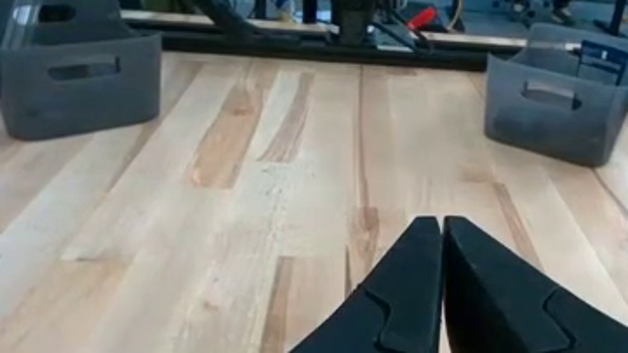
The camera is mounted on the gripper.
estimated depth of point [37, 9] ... 644mm
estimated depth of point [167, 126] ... 545mm
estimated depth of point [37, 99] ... 497mm
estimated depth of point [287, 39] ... 765mm
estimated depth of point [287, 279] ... 357mm
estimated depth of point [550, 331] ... 62mm
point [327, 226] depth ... 407mm
